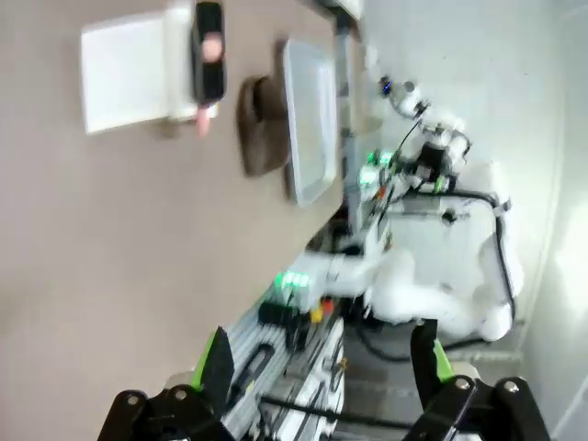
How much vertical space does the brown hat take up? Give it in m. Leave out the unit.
0.030

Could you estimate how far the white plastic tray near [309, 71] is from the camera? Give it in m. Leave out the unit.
0.764

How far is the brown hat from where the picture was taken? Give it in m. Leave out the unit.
0.545

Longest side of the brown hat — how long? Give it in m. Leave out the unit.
0.169

